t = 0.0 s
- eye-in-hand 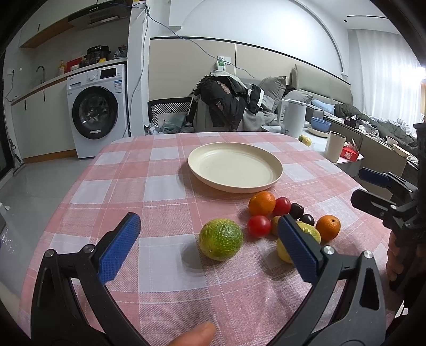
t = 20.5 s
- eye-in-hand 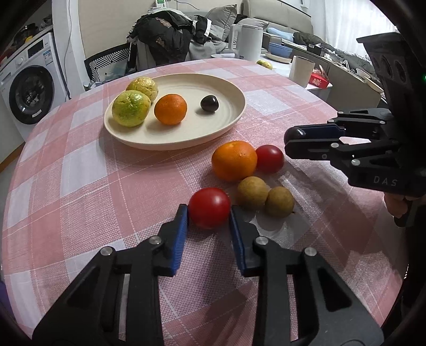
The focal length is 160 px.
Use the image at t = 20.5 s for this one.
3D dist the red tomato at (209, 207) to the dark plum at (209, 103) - 15 cm
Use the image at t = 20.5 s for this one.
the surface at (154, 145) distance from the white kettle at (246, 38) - 84 cm
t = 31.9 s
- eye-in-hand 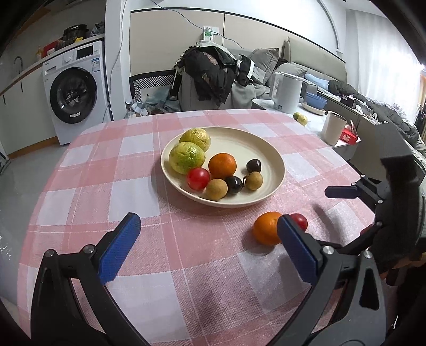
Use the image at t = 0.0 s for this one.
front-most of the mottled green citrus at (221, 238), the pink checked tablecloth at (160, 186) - The mottled green citrus
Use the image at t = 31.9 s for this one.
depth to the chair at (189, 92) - 112 cm
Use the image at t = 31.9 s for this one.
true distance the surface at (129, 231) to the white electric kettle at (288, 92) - 93 cm
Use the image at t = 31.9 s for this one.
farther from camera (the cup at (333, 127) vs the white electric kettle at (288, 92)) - The white electric kettle
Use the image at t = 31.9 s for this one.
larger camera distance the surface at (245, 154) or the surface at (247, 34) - The surface at (247, 34)
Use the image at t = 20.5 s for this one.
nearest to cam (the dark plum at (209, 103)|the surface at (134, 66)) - The dark plum at (209, 103)
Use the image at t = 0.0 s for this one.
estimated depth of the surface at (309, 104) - 165 cm
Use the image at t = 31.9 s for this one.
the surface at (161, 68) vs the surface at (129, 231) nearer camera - The surface at (129, 231)
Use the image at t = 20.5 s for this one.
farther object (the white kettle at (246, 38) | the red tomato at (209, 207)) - The white kettle
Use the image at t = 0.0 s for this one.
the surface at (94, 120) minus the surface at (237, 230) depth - 109 cm
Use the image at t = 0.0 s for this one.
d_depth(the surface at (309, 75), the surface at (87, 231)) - 166 cm
